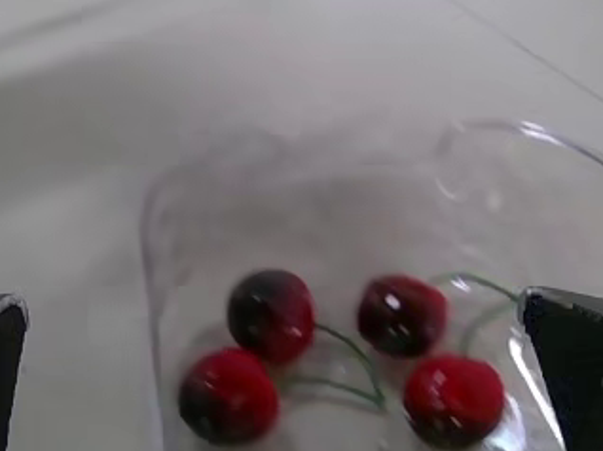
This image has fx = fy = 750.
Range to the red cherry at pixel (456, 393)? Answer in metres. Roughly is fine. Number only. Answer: 0.23
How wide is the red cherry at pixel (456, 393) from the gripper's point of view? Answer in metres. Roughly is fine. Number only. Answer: 0.03
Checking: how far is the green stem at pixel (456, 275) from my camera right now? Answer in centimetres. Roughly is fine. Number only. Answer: 28
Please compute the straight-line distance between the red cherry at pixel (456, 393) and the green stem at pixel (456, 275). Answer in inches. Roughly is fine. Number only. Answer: 3
